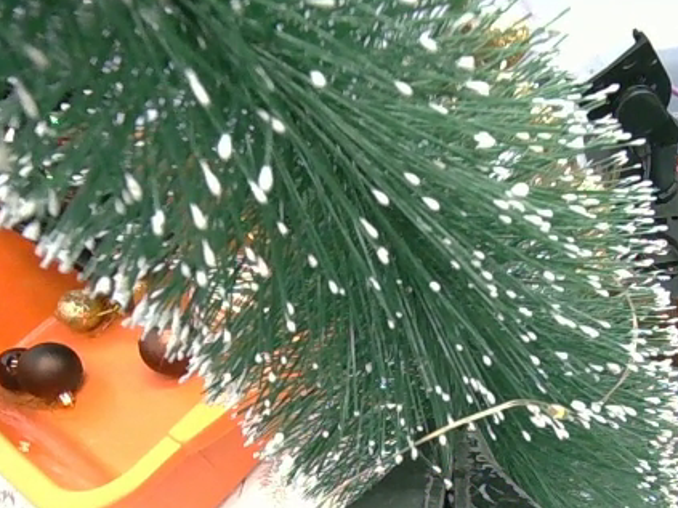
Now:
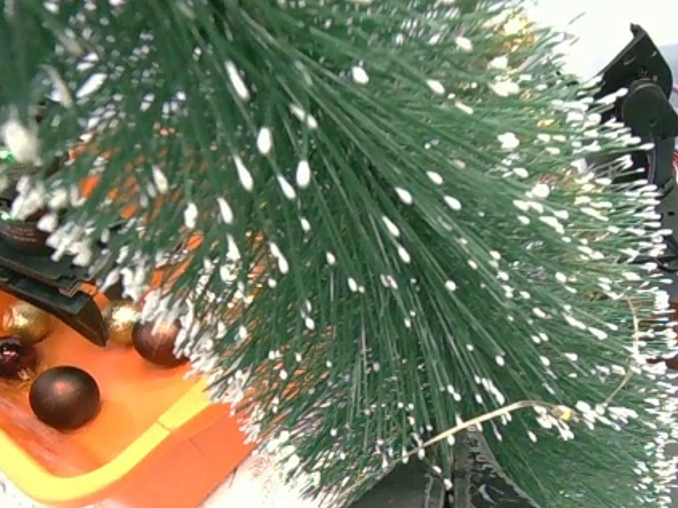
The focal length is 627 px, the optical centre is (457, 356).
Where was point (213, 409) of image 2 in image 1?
[223, 421]
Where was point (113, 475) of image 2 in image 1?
[124, 488]
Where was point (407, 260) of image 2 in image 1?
moved
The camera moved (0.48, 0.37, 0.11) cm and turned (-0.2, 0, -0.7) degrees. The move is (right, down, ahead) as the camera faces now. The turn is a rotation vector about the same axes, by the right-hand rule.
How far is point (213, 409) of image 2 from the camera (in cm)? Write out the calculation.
Same point in image 1: (223, 421)
Lens distortion: small
With the camera's turn undone = (223, 421) rotated by (0.2, 0, 0.7) degrees = (222, 416)
Parallax in x = 222 − 213 = 9 px, too small to triangulate
Depth ≈ 36.4 cm
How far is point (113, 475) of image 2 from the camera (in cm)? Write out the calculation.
Same point in image 1: (124, 488)
Lens distortion: small
With the camera's turn undone = (124, 488) rotated by (0.2, 0, 0.7) degrees = (123, 482)
Parallax in x = 123 − 113 = 10 px
Pixels from centre = 123 − 457 = -334 px
Depth = (focal length × move right − pixels from centre × move ahead) / parallax = (627 × 0.48 − (-334) × 0.11) / 10 = (300.96 − (-36.74)) / 10 = 337.7 / 10 = 33.8 cm
